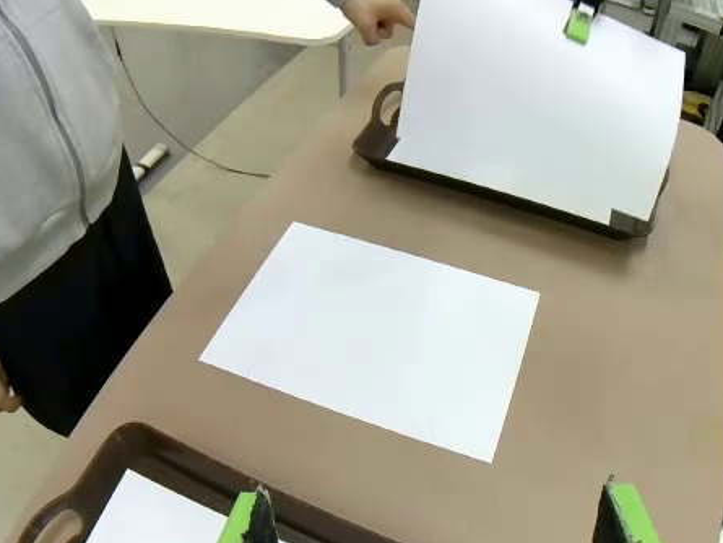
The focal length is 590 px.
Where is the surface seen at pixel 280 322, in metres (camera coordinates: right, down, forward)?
(-0.083, 0.051, 0.590)

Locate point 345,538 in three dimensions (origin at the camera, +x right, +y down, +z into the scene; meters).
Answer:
(-0.016, 0.208, 0.427)

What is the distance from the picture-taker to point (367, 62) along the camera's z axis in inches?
108.81

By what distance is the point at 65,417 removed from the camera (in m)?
0.761

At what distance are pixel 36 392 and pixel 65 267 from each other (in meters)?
0.200

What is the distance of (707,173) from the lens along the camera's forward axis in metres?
0.774

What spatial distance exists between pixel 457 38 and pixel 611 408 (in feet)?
1.345

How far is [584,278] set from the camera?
62.6cm

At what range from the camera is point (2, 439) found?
143.7cm

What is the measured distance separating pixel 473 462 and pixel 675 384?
0.234 metres

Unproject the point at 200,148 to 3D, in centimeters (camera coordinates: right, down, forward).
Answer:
(-64.5, -49.3, 226.3)

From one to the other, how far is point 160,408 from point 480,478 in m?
0.301

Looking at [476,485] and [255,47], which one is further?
[255,47]

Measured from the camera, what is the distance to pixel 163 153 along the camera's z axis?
2.189m

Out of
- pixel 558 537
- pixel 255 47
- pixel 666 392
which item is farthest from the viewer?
pixel 255 47

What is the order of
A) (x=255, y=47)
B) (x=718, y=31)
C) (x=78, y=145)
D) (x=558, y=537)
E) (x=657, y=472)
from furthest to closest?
(x=255, y=47) → (x=718, y=31) → (x=78, y=145) → (x=657, y=472) → (x=558, y=537)

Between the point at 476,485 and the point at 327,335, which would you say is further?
the point at 327,335

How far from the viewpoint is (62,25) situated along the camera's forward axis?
1.691 feet

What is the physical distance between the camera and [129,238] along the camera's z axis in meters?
0.745

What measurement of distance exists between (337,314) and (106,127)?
0.338m

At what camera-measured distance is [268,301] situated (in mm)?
609

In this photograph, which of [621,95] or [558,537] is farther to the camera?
[621,95]

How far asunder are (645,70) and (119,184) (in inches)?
25.10
